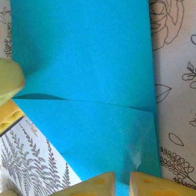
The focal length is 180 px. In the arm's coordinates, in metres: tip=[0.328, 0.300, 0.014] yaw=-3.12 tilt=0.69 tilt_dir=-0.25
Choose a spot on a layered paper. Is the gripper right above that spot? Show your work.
Layered paper: pixel (84, 59)
Where the gripper would land: (125, 179)
Error right in the picture ≈ -0.021 m
Error up in the picture ≈ 0.059 m
Picture right, in the arm's axes = (cos(yaw), sin(yaw)) = (cos(-3.12), sin(-3.12)) = (-1.000, -0.022)
Picture up, in the arm's axes = (-sin(yaw), cos(yaw)) = (0.022, -1.000)
Move = error right × picture right + error up × picture up = -0.021 × (-1.000, -0.022) + 0.059 × (0.022, -1.000) = (0.022, -0.059) m
Target = tip + move = (0.328, 0.300) + (0.022, -0.059) = (0.350, 0.241) m
Length of the move = √(0.022² + (-0.059)²) = 0.063 m
Lined up (within 0.02 m)? 0.063 ≥ 0.02, so no
